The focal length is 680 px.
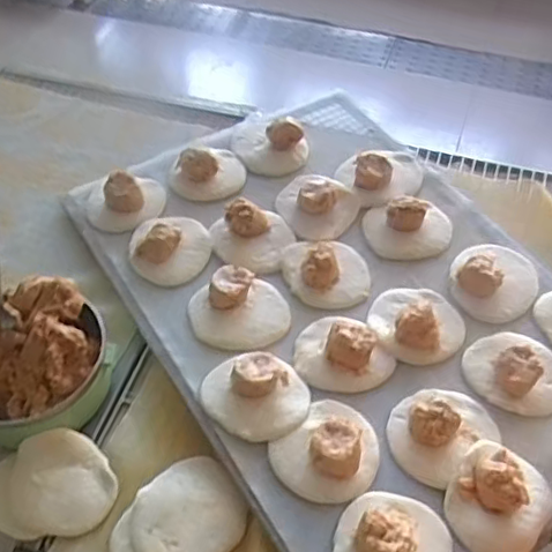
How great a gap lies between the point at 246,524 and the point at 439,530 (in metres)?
0.153

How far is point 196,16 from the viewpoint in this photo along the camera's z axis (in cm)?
261.9

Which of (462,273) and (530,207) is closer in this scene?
(462,273)

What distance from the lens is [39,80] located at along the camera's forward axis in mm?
968

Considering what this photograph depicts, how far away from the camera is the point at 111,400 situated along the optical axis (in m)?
0.625

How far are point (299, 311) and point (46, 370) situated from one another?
0.249m

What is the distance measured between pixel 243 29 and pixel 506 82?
972mm

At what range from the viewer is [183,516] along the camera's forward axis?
53.9 centimetres

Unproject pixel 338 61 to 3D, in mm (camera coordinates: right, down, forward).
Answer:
(232, -791, 2542)

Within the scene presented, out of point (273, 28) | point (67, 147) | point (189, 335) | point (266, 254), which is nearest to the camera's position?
point (189, 335)

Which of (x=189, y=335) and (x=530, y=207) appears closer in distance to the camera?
(x=189, y=335)

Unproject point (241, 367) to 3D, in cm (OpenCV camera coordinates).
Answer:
(-3.0, 8.1, 59.0)

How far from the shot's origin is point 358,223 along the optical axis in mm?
776

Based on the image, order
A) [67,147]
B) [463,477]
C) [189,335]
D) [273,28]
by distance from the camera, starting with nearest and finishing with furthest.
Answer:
1. [463,477]
2. [189,335]
3. [67,147]
4. [273,28]

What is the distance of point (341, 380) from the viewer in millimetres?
614

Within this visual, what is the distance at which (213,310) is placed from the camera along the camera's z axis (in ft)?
2.187

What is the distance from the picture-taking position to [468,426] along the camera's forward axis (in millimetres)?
584

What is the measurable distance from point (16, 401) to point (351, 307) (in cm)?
33.3

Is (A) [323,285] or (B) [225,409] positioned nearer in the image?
(B) [225,409]

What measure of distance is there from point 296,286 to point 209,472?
8.45 inches

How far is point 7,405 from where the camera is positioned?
1.971 ft

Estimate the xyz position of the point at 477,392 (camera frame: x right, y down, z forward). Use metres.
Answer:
(0.184, 0.106, 0.618)

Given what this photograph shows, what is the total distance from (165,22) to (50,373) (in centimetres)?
230.3
